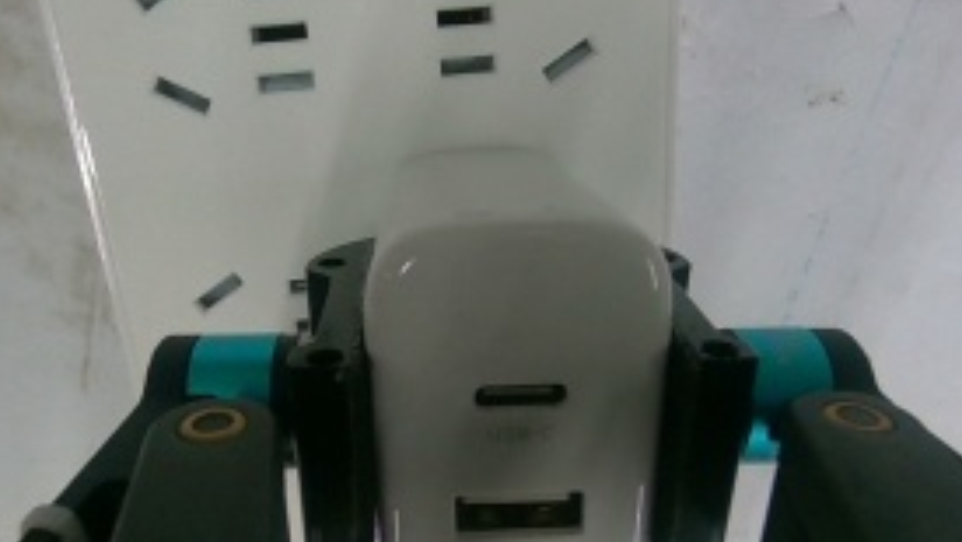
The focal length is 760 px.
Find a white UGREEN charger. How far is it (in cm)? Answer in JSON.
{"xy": [519, 284], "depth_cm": 7.1}
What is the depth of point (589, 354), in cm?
7.2
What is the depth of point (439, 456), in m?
0.074
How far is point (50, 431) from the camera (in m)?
0.152
